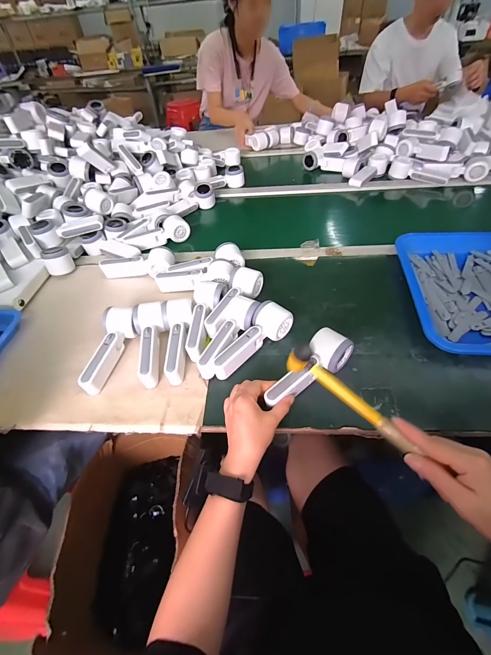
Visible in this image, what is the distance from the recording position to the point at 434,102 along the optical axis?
161.4cm

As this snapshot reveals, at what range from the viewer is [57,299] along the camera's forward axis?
647 mm

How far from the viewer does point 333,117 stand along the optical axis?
1.080 m

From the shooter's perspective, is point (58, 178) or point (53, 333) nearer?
point (53, 333)

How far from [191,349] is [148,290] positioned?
23.3cm

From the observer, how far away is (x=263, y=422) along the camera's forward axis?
0.388 metres

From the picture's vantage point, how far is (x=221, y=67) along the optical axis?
134.6cm

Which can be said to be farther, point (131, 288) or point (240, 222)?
point (240, 222)

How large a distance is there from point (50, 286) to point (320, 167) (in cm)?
90.9

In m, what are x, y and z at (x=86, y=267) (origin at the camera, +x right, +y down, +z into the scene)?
(-0.393, -0.148, 0.722)

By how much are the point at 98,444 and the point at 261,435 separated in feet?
1.693

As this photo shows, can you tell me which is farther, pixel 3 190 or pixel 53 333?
pixel 3 190

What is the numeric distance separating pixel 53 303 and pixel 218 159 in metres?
0.804

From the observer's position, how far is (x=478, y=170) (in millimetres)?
842

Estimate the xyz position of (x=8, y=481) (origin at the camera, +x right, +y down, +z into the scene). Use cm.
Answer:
(-43.3, 28.1, 53.3)

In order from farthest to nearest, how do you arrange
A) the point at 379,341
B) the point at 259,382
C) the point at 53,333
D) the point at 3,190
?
1. the point at 3,190
2. the point at 53,333
3. the point at 379,341
4. the point at 259,382

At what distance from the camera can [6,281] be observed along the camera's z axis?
2.100 feet

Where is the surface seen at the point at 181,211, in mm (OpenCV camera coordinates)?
(-186, -338, 849)

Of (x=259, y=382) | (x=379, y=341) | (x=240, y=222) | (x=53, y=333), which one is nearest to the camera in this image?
(x=259, y=382)

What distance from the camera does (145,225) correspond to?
30.83 inches

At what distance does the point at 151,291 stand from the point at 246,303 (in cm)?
23.8

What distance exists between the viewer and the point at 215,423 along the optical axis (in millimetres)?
441

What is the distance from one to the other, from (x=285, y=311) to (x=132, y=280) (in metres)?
0.374
